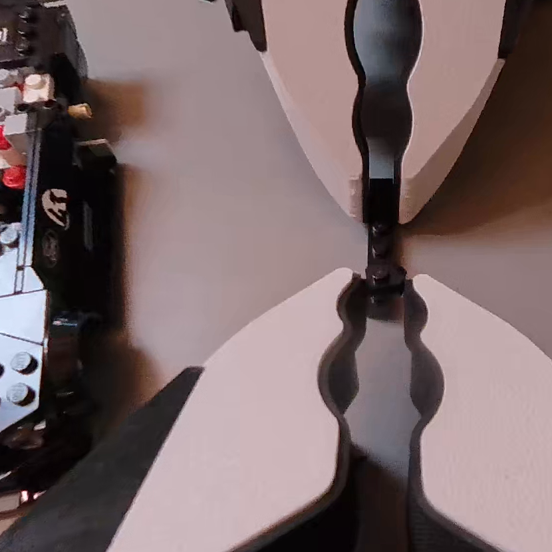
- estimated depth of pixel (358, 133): 6.2 inches
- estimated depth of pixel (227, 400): 3.5 inches
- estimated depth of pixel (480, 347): 3.7 inches
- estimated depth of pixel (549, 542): 2.3 inches
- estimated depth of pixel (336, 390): 3.9 inches
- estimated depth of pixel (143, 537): 2.7 inches
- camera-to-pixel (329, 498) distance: 2.7 inches
